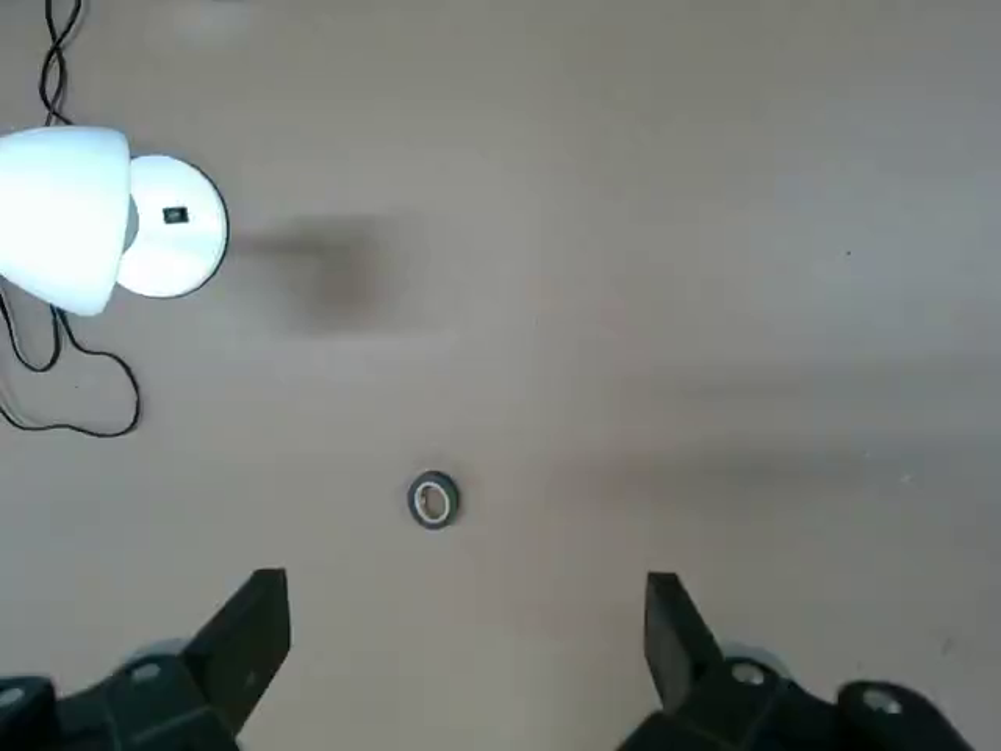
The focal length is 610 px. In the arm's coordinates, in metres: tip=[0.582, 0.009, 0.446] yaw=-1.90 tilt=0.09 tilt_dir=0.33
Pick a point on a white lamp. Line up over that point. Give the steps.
White lamp: pixel (96, 218)
Going straight down, the gripper lands at: (527, 410)
Error right in the picture ~ -0.224 m
Error up in the picture ~ 0.133 m
Picture right, in the arm's axes = (cos(yaw), sin(yaw)) = (cos(-1.90), sin(-1.90)) = (-0.323, -0.946)
Picture up, in the arm's axes = (-sin(yaw), cos(yaw)) = (0.946, -0.323)
Move = error right * picture right + error up * picture up = -0.224 * (-0.323, -0.946) + 0.133 * (0.946, -0.323) = (0.198, 0.169) m
New position = tip + move = (0.582, 0.009) + (0.198, 0.169) = (0.780, 0.178) m
Distance to move = sqrt(0.198**2 + 0.169**2) = 0.260 m
Already lined up (within 0.02 m)? 0.260 >= 0.02, so no
